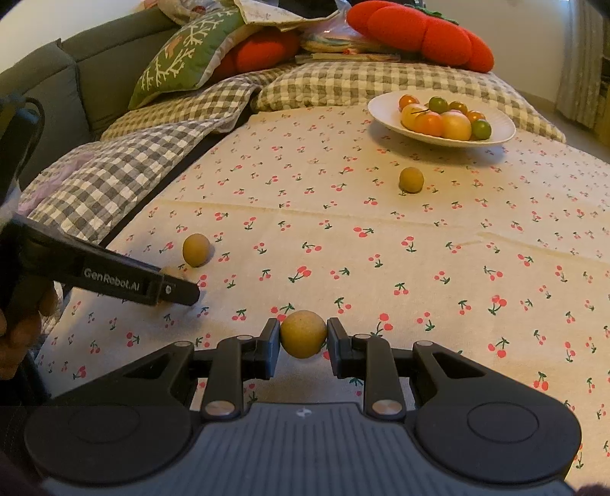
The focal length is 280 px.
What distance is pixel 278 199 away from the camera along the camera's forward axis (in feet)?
0.97

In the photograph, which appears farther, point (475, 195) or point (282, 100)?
point (282, 100)

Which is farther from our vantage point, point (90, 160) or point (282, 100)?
point (282, 100)

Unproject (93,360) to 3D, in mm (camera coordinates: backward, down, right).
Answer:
(-184, 87, -180)

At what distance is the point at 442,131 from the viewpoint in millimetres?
285

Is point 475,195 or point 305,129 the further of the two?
point 305,129

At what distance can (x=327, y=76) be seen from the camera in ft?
1.48

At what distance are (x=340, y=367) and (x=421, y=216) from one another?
191 mm

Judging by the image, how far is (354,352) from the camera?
0.10 meters

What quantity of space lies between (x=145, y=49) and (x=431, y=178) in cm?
101.8

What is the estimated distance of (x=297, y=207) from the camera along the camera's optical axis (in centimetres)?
27.8

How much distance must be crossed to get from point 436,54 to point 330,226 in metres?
0.49

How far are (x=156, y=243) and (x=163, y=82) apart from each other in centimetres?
49.3

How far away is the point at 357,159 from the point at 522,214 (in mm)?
204

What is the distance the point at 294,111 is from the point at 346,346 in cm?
48.3

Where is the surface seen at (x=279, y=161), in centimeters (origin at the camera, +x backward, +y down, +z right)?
(-35.6, -12.8, -3.1)

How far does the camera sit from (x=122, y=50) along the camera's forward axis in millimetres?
608

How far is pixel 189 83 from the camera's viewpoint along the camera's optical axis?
486 mm

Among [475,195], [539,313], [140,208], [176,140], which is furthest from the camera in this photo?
[176,140]

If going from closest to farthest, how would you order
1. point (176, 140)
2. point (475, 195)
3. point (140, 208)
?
point (475, 195) → point (140, 208) → point (176, 140)

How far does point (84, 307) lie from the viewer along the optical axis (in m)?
0.23

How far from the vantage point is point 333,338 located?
0.369ft

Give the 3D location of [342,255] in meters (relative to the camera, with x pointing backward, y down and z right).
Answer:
(-0.226, -0.003, 0.032)
